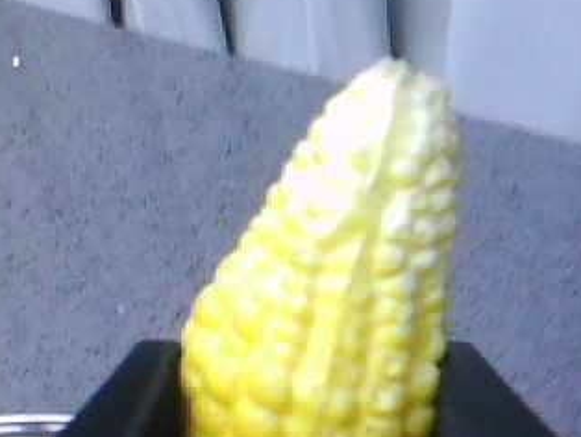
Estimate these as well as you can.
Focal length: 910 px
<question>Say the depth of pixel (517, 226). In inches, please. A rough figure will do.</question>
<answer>19in</answer>
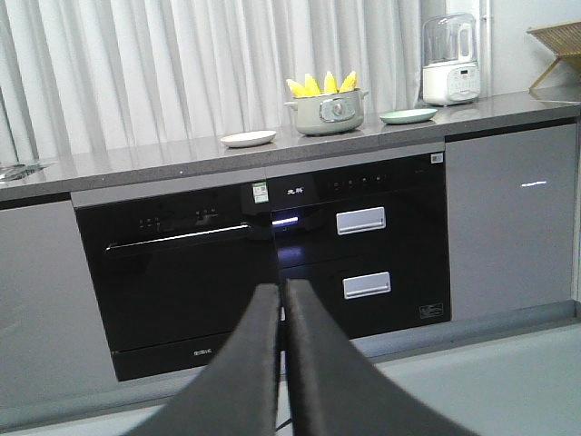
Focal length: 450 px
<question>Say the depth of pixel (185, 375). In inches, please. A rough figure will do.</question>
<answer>62in</answer>
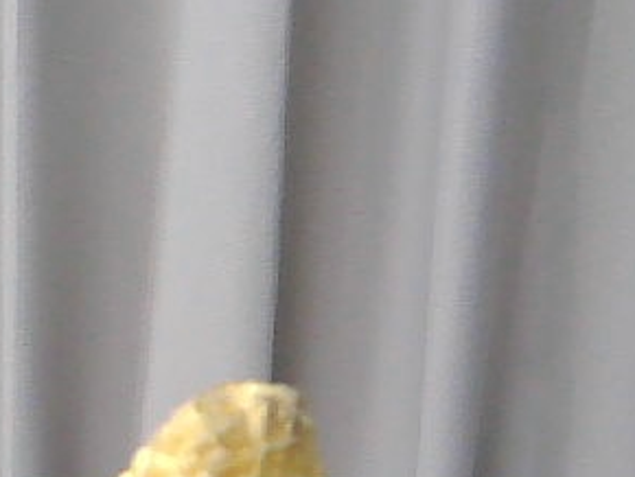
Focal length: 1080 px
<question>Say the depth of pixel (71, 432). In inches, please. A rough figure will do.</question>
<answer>28in</answer>
